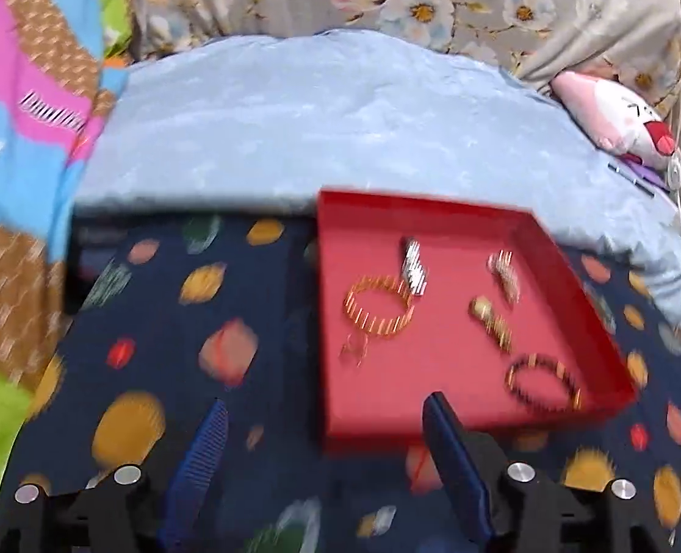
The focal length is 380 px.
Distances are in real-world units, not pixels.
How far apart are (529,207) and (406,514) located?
388 mm

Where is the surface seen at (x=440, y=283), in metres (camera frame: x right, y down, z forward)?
(0.095, 0.006, 0.351)

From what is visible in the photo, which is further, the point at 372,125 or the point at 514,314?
the point at 372,125

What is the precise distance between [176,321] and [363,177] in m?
0.253

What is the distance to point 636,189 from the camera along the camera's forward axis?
0.644 m

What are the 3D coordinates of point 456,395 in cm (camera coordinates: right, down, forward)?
(8.8, 8.8, 26.3)

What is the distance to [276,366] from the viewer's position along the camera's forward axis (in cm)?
26.5

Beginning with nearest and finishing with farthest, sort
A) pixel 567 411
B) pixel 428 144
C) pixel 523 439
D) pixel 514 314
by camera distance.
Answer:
pixel 567 411 < pixel 523 439 < pixel 514 314 < pixel 428 144

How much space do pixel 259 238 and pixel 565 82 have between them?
3.539 ft

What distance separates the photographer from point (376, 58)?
866 mm

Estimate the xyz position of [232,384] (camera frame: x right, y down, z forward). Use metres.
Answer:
(-0.076, 0.075, 0.248)

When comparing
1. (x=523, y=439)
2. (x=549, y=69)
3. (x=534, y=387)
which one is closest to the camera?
(x=523, y=439)

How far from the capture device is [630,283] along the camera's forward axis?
414 mm

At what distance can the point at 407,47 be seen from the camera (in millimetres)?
927

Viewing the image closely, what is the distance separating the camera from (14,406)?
0.725 ft

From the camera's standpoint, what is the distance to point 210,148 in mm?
422

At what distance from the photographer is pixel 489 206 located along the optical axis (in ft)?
1.249

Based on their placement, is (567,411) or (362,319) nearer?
(567,411)

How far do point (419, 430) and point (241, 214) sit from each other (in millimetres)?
295

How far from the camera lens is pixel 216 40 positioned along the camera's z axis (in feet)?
2.841

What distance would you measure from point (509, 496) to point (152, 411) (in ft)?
0.767

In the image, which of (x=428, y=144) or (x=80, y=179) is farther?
(x=428, y=144)

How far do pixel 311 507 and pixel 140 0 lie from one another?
111.9 cm
